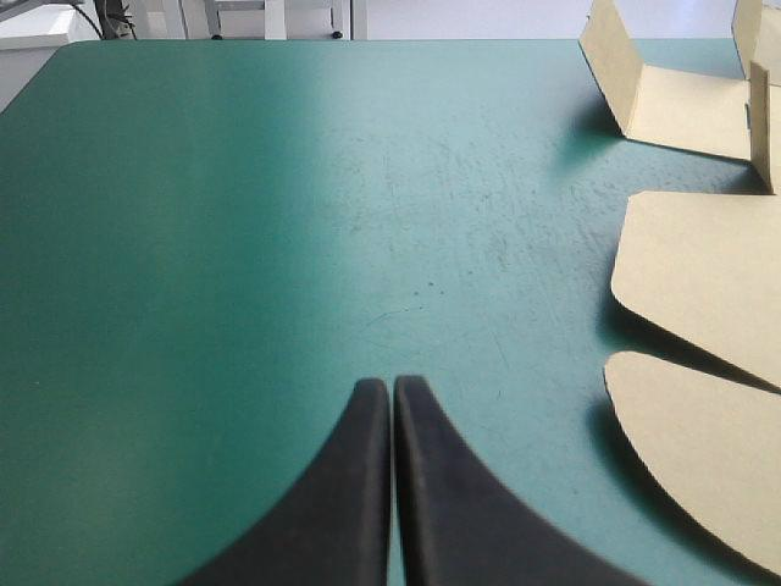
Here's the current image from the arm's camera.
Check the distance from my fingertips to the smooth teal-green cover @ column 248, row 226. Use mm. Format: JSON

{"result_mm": 349}

